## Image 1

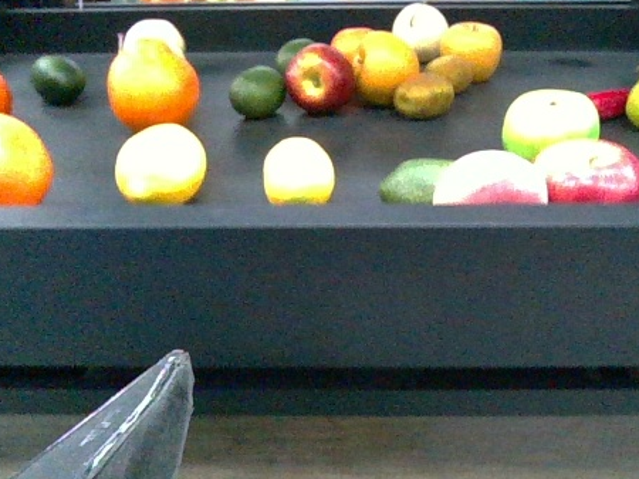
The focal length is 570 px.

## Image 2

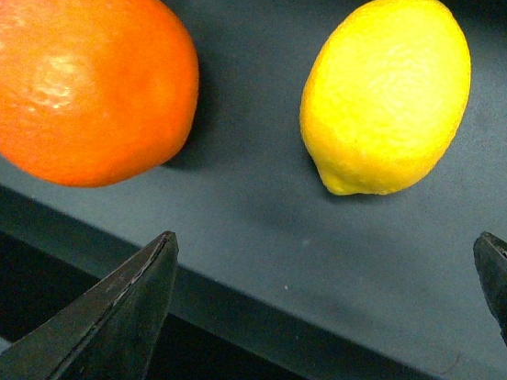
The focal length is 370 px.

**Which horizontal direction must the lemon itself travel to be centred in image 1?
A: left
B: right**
B: right

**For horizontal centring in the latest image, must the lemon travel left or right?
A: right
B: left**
B: left

